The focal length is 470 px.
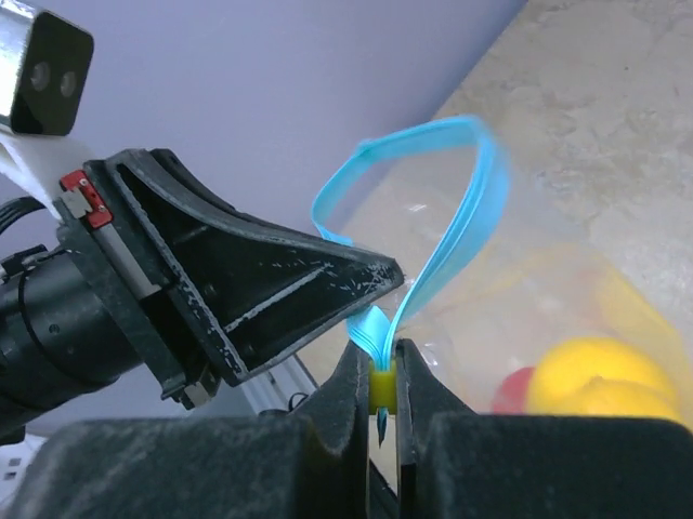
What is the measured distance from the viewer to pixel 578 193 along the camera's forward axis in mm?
485

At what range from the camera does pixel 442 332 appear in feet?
1.702

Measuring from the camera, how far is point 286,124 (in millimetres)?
608

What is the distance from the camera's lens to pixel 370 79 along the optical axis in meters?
0.635

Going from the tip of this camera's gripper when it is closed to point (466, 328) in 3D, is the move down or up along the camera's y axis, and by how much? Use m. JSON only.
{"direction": "down", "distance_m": 0.047}

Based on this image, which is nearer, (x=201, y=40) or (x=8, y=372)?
(x=8, y=372)

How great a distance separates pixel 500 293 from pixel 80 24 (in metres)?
0.488

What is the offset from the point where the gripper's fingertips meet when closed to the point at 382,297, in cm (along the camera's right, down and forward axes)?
(0.5, -1.1, 6.2)

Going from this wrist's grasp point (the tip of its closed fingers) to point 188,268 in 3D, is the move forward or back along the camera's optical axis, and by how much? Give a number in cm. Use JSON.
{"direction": "forward", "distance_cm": 4.3}

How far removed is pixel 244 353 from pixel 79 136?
419mm

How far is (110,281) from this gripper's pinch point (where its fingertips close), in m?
0.099

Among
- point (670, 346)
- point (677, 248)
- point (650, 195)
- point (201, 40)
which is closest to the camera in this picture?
point (670, 346)

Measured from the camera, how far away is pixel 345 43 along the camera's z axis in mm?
596

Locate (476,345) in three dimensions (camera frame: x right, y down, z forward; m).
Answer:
(0.138, 0.091, 0.485)

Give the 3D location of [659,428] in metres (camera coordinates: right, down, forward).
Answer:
(0.023, 0.012, 0.032)

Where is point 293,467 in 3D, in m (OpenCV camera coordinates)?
(-0.004, 0.014, 0.033)

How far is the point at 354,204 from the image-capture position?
2.315ft

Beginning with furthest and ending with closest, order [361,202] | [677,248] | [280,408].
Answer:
[361,202] → [280,408] → [677,248]

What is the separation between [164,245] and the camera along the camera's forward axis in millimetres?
181

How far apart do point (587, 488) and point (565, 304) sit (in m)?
0.461

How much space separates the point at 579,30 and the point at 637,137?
0.200 m

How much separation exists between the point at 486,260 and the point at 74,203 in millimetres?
435

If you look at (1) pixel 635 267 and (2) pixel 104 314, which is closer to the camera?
(2) pixel 104 314

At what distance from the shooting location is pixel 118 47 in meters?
0.486

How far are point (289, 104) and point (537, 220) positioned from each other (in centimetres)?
33.2

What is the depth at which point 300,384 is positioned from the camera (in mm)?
613
